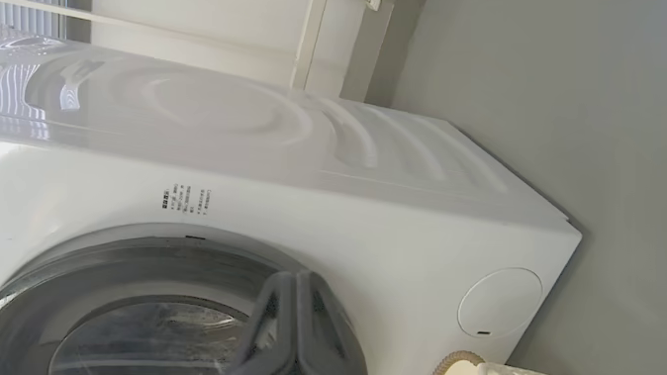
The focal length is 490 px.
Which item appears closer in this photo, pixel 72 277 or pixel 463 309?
pixel 72 277

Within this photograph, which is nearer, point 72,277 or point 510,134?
point 72,277

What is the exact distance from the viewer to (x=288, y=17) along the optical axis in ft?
3.948

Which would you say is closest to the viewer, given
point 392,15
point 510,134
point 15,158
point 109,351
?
point 15,158

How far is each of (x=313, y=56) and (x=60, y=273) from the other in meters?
0.898

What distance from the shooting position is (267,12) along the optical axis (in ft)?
3.892

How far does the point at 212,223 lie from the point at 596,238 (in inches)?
17.53

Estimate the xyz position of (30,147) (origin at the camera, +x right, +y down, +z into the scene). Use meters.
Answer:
(-0.269, -0.036, 0.407)

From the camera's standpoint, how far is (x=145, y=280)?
0.464 meters

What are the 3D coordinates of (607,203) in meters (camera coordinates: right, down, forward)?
(0.314, 0.019, 0.593)

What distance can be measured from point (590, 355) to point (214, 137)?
1.606 feet

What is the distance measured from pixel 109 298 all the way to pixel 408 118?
49.9 centimetres

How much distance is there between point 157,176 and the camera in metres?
0.443

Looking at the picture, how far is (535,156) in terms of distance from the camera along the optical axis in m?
0.725

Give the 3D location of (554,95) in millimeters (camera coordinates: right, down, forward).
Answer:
(304, -126, 712)

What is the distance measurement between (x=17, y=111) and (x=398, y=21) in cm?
89.0

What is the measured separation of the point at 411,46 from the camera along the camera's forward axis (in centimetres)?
119.5

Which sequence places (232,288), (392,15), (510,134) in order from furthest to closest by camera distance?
(392,15)
(510,134)
(232,288)

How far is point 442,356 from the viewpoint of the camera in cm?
63.2

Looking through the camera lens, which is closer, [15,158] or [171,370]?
[15,158]

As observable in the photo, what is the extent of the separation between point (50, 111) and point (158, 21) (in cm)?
76.5

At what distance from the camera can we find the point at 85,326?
0.505 meters

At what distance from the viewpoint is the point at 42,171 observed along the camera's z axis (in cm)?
41.7
